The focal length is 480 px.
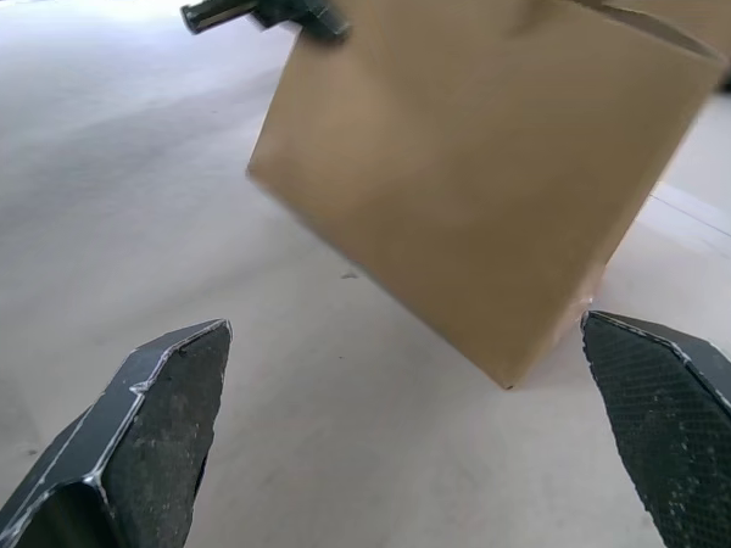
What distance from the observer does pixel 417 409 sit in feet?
0.663

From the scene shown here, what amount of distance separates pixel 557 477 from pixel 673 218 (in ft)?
0.699

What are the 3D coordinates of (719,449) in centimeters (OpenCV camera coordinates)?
(4.7, 2.4, 6.4)

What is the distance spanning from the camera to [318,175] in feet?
0.897

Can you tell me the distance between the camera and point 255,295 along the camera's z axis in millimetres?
242

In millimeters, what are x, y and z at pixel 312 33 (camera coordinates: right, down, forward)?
(-28, -127, 252)

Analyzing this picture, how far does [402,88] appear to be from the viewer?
0.756 ft

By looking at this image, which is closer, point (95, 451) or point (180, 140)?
point (95, 451)

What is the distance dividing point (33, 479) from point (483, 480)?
15.9 centimetres

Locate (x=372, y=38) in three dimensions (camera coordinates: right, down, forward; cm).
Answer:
(0.3, -11.6, 23.5)

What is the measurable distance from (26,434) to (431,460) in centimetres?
15.5

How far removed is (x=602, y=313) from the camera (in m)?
0.097

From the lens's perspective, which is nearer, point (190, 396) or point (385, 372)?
point (190, 396)

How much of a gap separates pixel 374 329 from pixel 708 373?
17.0 cm

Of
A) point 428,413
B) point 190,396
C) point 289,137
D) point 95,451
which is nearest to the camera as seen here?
point 95,451

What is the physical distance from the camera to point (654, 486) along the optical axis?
0.253 ft

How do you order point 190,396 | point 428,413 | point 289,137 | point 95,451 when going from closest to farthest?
point 95,451 < point 190,396 < point 428,413 < point 289,137

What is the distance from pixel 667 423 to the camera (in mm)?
74

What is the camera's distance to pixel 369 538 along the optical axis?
162 millimetres

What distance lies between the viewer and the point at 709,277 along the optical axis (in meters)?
0.271

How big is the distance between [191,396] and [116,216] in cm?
23.3

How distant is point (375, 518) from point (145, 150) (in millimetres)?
279

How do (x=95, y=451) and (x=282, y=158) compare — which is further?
(x=282, y=158)
